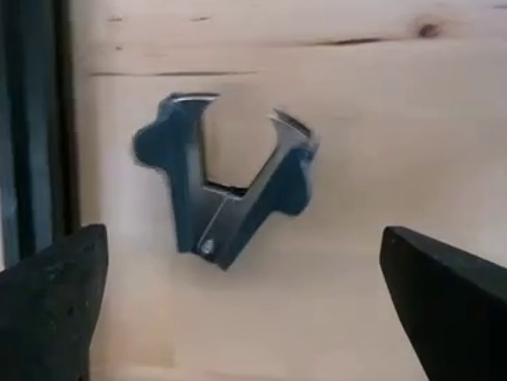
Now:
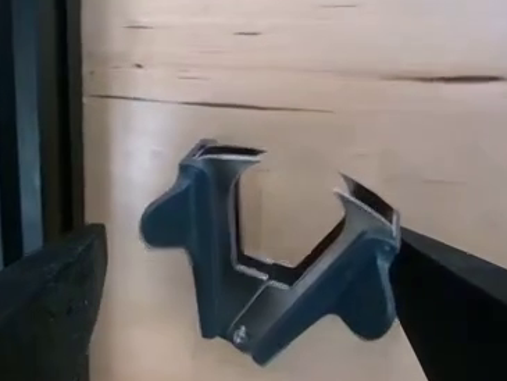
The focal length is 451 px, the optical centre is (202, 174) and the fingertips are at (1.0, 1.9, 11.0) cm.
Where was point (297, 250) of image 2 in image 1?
[248, 176]
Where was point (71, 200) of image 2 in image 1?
[68, 159]
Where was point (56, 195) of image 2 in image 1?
[57, 155]
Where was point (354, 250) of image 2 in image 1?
[286, 160]
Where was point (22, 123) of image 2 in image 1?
[32, 95]
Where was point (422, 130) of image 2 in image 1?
[329, 79]
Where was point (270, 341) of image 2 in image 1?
[231, 247]
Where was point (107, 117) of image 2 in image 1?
[96, 91]
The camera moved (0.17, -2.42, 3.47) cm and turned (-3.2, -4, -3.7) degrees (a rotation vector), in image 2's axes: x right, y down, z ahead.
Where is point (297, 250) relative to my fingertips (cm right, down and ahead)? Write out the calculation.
In image 1: (248, 176)
Lens distortion: small
Corrected for the turn = (248, 176) rotated by (3.2, 4, 3.7) degrees = (281, 155)
Parallax in y = 155 − 250 = -95 px
Pixels from centre = 155 − 174 = -19 px
Depth = (focal length × move down − pixels from centre × move ahead) ÷ parallax = (451 × (-2.42) − (-19) × 3.47) ÷ (-95) = (-1091.42 − (-65.93)) ÷ (-95) = -1025.49 ÷ (-95) = 10.8 cm
Right of the camera = (x − centre x) × depth ÷ focal length = (297 − 202) × 10.8 ÷ 451 = 2.3 cm
Down from the camera = (y − centre y) × depth ÷ focal length = (250 − 174) × 10.8 ÷ 451 = 1.8 cm
Offset = (right, down, depth) − fingertips = (2.3, 1.8, 10.8) − (1.0, 1.9, 11.0) = (1.3, -0.1, -0.2) cm
Between the fingers? yes
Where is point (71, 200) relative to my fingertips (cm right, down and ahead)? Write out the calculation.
In image 1: (68, 159)
Lens distortion: small
Corrected for the turn = (68, 159) rotated by (3.2, 4, 3.7) degrees = (103, 127)
Parallax in y = 127 − 200 = -73 px
Pixels from centre = 127 − 174 = -47 px
Depth = (focal length × move down − pixels from centre × move ahead) ÷ parallax = (451 × (-2.42) − (-47) × 3.47) ÷ (-73) = (-1091.42 − (-163.09)) ÷ (-73) = -928.33 ÷ (-73) = 12.7 cm
Right of the camera = (x − centre x) × depth ÷ focal length = (71 − 202) × 12.7 ÷ 451 = -3.7 cm
Down from the camera = (y − centre y) × depth ÷ focal length = (200 − 174) × 12.7 ÷ 451 = 0.7 cm
Offset = (right, down, depth) − fingertips = (-3.7, 0.7, 12.7) − (1.0, 1.9, 11.0) = (-4.7, -1.2, 1.7) cm
Between the fingers? no
